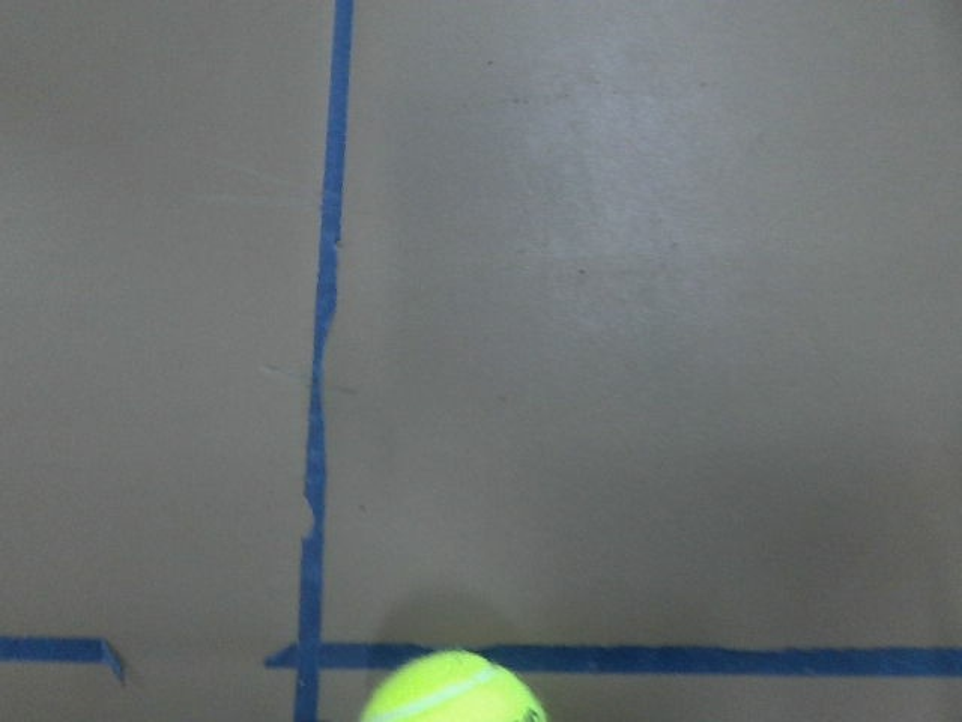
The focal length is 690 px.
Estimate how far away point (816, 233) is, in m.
0.299
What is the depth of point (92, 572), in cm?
30.9
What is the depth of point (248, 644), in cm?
29.2
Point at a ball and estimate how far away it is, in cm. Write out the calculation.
Pixel: (445, 685)
Endpoints: (379, 685), (526, 685)
Apparent size = 526 - 379 = 147 px
Real size ≈ 5.2 cm
Depth = focal length · real size / apparent size = 690 · 5.2 / 147 = 24.4 cm
